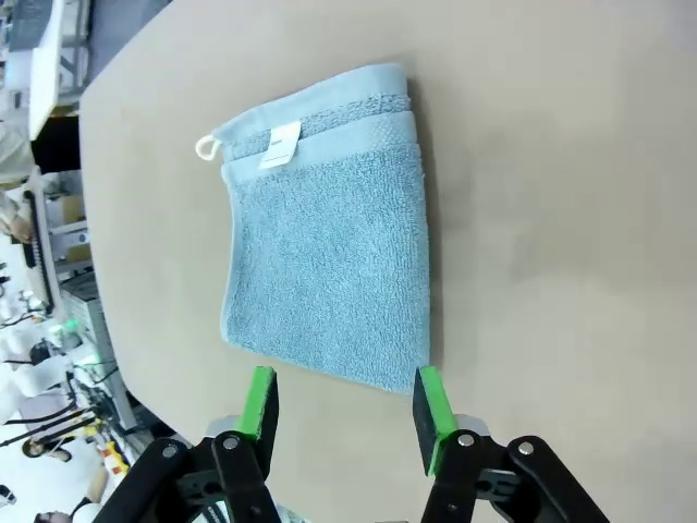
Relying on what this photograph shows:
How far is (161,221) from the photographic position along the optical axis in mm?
424

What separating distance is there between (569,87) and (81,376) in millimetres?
1827

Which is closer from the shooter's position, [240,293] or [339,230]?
[339,230]

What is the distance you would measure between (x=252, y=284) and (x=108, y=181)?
396 millimetres

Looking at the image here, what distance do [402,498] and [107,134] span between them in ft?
2.005

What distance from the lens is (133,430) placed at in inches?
59.25

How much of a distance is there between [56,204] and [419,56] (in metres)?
3.696

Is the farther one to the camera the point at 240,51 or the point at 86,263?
the point at 86,263

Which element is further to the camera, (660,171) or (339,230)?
(339,230)

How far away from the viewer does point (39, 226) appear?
112.2 cm

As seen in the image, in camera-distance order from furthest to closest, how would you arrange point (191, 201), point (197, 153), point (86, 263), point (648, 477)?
point (86, 263) → point (191, 201) → point (197, 153) → point (648, 477)

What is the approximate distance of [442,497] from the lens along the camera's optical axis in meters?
0.081

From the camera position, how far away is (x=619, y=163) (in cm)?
14.9

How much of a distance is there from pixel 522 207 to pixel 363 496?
0.277 meters

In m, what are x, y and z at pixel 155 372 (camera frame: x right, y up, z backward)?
(-0.309, -0.161, -0.559)

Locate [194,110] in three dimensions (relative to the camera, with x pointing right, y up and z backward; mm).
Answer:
(-150, 154, -339)

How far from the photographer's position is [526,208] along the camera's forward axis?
7.22 inches

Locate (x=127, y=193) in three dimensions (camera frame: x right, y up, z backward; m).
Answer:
(-0.306, 0.106, -0.476)

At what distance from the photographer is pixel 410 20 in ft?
0.638

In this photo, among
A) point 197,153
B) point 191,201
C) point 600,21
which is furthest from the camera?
point 191,201

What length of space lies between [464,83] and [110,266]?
62.8 cm

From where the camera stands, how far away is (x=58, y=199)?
2.762 meters

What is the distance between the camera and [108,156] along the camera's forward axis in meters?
0.508
